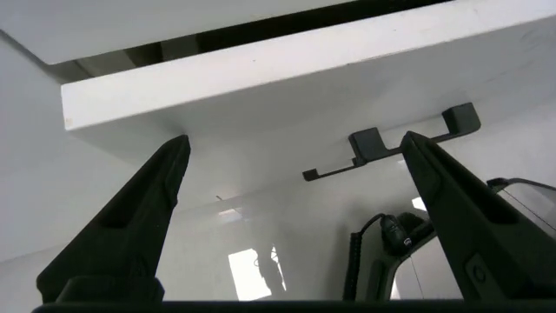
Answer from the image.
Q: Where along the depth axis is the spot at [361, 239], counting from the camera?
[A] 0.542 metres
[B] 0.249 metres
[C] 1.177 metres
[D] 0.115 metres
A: [A]
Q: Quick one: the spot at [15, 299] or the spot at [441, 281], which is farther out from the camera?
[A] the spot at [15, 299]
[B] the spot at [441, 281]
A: [A]
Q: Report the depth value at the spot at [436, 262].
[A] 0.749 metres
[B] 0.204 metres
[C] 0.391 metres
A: [C]
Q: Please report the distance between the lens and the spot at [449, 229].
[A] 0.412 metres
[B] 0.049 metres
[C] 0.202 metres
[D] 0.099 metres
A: [D]
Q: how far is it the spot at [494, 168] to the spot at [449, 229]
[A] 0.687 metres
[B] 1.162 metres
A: [A]
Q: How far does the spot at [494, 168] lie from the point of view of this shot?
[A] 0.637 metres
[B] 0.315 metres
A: [A]
